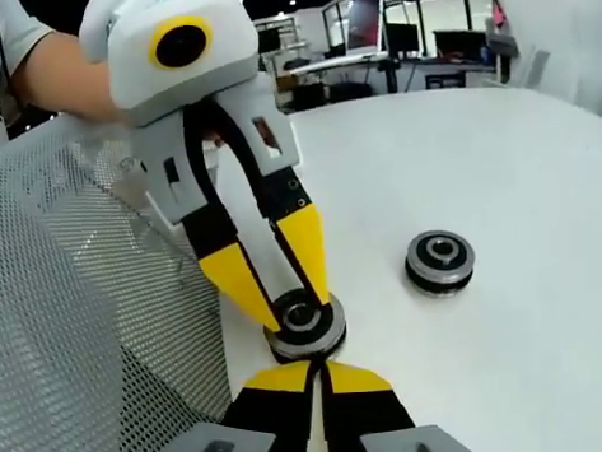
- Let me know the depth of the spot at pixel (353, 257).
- 6.9 in
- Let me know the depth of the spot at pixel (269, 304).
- 5.0 in
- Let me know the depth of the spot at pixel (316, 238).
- 5.1 in
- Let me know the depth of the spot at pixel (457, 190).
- 8.2 in
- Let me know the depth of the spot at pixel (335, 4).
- 116.7 in
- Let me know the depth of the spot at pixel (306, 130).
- 16.8 in
